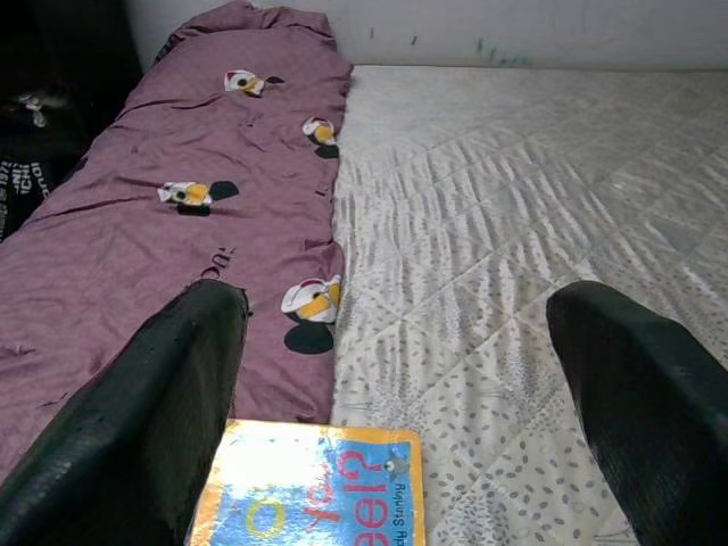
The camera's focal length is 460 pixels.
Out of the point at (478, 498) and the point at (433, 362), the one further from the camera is the point at (433, 362).
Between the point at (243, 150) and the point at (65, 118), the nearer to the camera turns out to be the point at (243, 150).
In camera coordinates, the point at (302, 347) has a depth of 0.511 m.
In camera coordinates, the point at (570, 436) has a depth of 0.452 m.
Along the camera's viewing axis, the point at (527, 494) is 0.411 m out.
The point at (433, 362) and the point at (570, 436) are 0.153 m apart.
